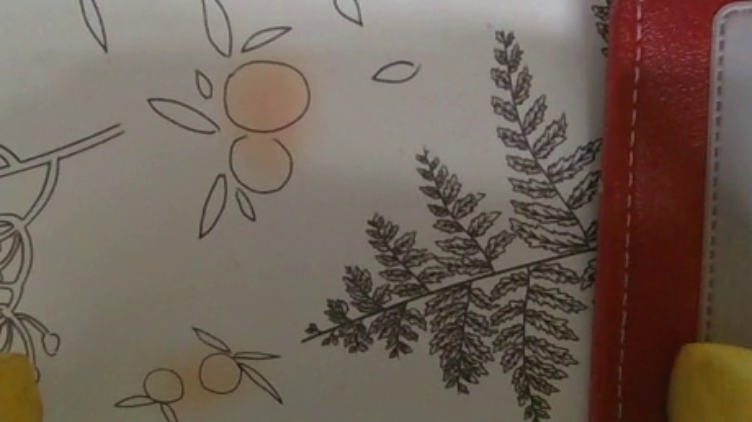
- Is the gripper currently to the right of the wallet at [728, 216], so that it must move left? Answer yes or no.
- No
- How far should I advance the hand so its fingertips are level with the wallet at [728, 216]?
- About 0.009 meters
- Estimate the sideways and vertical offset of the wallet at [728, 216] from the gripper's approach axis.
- 0.055 meters to the right, 0.022 meters up
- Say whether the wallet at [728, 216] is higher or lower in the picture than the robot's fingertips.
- Higher
